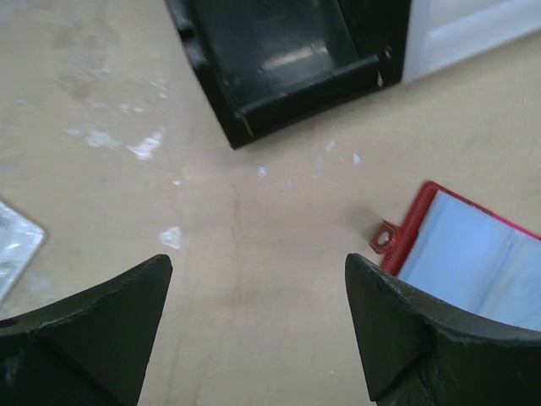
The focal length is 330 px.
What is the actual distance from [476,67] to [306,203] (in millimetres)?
162

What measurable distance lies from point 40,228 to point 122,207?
0.063 m

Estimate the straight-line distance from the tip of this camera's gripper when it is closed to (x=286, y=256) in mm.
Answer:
106

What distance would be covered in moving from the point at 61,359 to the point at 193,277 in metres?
0.184

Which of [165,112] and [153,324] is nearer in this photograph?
[153,324]

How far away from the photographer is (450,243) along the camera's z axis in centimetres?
24.4

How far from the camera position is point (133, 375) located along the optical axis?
0.107 m

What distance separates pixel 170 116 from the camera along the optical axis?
0.241 meters

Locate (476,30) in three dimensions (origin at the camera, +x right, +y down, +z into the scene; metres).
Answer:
(0.125, -0.108, 0.201)

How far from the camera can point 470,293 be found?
0.814 ft

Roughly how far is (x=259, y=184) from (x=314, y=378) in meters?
0.160

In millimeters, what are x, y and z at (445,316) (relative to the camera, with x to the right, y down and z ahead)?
(41, 26, 78)

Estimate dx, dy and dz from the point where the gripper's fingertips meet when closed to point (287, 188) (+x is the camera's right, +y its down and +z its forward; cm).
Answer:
(1.8, -3.8, 9.9)

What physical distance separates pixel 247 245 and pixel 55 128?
0.545ft

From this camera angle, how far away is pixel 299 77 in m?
0.238

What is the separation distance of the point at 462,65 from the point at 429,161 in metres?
0.074

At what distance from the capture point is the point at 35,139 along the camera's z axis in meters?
0.240

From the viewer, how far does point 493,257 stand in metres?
0.246

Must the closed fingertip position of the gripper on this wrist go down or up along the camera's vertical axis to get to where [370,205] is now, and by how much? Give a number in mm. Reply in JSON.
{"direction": "up", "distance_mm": 25}

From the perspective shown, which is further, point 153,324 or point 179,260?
point 179,260

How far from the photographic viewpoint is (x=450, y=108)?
9.61 inches

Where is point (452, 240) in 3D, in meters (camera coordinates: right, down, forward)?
(0.133, 0.026, 0.243)

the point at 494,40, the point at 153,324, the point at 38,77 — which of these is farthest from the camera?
the point at 38,77

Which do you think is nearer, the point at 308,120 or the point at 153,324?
the point at 153,324

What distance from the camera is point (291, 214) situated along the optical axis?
9.80 inches

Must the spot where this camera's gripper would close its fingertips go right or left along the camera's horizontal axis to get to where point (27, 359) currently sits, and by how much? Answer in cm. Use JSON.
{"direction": "left", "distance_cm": 3.8}

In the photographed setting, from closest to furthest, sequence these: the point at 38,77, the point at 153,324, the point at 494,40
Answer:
the point at 153,324, the point at 494,40, the point at 38,77
